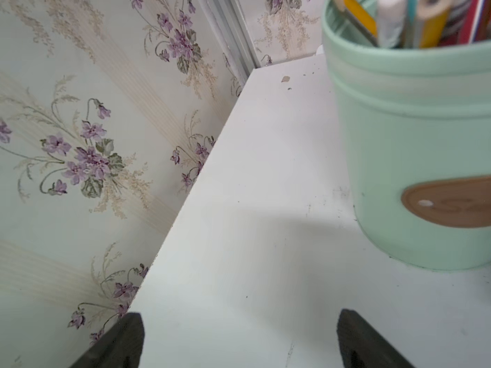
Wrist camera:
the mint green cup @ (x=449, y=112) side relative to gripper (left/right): Right
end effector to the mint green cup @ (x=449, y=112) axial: 12 millimetres
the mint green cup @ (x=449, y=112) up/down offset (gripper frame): 75 millimetres up
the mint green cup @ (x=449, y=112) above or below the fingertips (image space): Above
